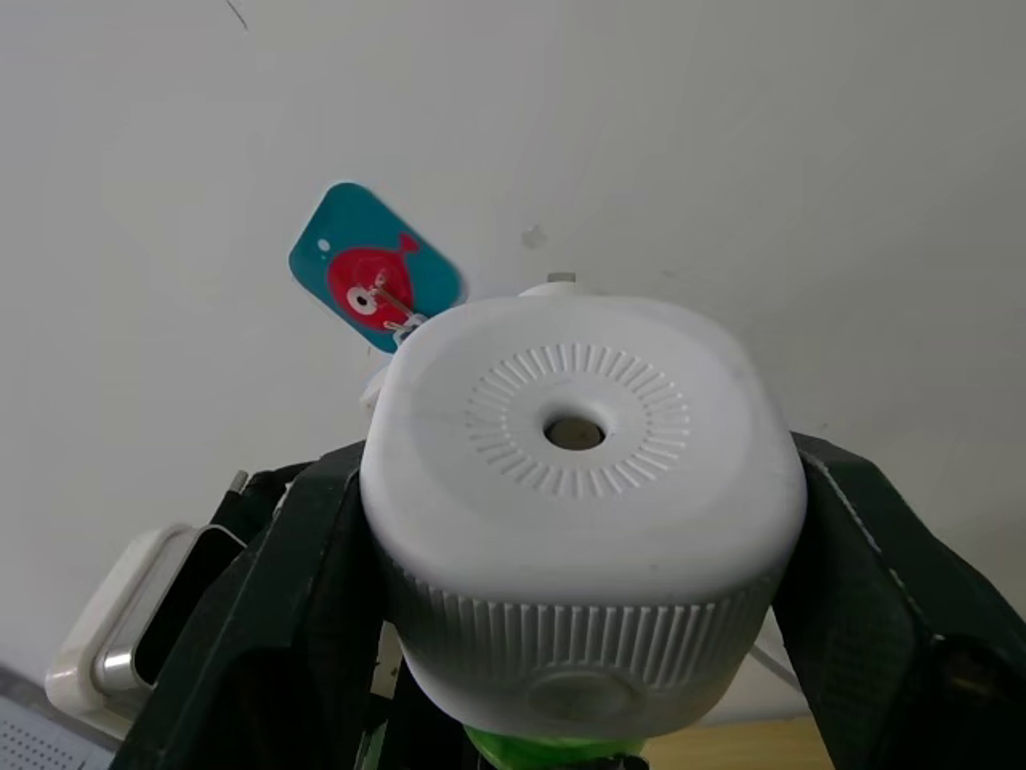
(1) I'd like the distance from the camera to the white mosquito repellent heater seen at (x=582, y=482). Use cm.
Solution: It's 7.6 centimetres away.
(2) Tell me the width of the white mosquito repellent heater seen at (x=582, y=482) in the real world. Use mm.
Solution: 51 millimetres
